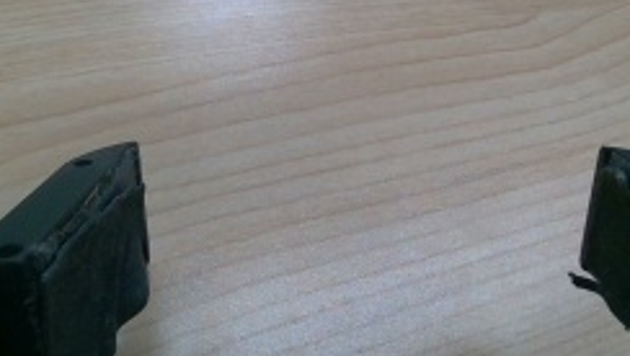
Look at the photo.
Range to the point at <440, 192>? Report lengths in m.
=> 0.135 m.
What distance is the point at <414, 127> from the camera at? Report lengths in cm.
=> 14.5 cm.
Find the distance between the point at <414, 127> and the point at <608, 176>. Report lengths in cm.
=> 6.2 cm.
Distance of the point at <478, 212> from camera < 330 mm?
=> Yes.
